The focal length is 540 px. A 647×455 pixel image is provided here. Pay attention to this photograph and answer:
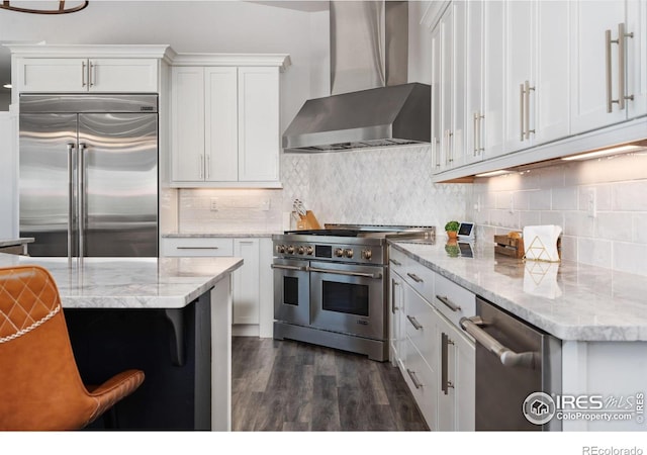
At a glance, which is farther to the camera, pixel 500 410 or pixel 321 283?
pixel 321 283

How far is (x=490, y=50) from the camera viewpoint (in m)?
2.46

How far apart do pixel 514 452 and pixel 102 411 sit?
3.57 feet

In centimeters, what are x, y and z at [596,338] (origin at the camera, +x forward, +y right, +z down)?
(108, 55, 22)

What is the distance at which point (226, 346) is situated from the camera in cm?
233

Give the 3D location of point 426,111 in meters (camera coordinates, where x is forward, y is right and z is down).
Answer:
(4.08, 0.78, -0.88)

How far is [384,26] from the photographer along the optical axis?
447 centimetres

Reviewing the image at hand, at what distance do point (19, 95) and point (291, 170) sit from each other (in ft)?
8.03

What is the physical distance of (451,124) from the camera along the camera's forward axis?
3193 mm

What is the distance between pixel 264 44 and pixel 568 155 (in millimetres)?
4021

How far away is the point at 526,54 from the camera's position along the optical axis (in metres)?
2.07

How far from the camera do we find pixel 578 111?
5.41 ft

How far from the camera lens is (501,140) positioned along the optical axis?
7.62 feet

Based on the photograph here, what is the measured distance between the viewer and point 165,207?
483cm

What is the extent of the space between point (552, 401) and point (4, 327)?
126 cm

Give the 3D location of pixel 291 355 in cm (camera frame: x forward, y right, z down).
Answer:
(412, -24, 98)

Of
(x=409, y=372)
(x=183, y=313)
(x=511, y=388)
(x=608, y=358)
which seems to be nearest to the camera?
(x=608, y=358)

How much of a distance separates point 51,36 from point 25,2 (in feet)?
1.37

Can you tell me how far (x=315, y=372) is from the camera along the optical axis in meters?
3.67

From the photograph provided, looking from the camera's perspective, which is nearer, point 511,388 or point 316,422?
point 511,388

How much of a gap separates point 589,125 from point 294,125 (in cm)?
326

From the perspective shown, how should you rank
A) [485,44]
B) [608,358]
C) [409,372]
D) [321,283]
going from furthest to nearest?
[321,283]
[409,372]
[485,44]
[608,358]

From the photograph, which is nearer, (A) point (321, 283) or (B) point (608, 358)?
(B) point (608, 358)
